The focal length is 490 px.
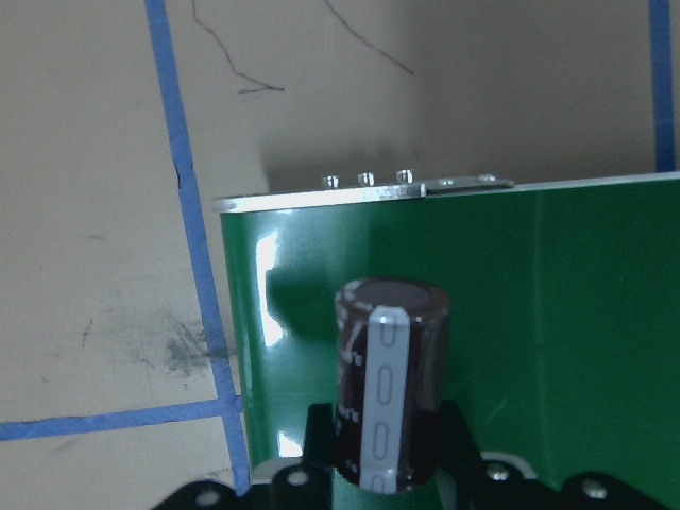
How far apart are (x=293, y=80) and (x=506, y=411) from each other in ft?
0.601

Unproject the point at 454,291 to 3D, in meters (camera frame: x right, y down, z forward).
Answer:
(0.044, 0.015, 0.196)

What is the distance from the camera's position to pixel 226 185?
0.838 feet

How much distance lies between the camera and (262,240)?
0.191 m

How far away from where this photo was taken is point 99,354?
272 millimetres

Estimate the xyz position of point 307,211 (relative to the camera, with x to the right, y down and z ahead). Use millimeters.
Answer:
(-14, -16, 189)

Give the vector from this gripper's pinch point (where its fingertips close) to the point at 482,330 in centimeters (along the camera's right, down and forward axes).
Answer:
(4.4, -2.8, 3.7)

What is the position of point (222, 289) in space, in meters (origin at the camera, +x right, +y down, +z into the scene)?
(-0.066, 0.019, 0.265)

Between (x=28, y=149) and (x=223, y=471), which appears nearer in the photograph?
(x=28, y=149)

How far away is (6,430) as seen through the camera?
11.03 inches

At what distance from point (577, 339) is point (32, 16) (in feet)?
0.973

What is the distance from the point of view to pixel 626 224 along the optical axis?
0.630 ft

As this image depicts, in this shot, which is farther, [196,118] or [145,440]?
[145,440]

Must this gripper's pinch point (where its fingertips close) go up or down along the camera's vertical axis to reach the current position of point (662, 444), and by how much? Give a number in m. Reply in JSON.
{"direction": "down", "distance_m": 0.021}

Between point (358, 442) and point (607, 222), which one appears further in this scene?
point (607, 222)

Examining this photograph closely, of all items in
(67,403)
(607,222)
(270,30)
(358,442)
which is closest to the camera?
(358,442)

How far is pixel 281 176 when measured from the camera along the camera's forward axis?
25.4 cm

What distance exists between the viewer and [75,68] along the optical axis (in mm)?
247

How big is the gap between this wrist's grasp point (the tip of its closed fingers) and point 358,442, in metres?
0.032

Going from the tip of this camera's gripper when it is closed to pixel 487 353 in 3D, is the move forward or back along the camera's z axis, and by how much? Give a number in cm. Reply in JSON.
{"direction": "forward", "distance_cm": 3.9}

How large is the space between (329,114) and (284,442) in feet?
0.514

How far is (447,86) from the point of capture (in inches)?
9.67

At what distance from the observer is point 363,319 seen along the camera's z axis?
0.407ft

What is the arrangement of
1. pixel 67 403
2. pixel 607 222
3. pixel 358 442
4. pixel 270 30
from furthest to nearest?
pixel 67 403, pixel 270 30, pixel 607 222, pixel 358 442

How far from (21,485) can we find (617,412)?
0.321 meters

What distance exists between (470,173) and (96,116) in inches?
7.63

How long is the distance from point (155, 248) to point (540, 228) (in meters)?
0.190
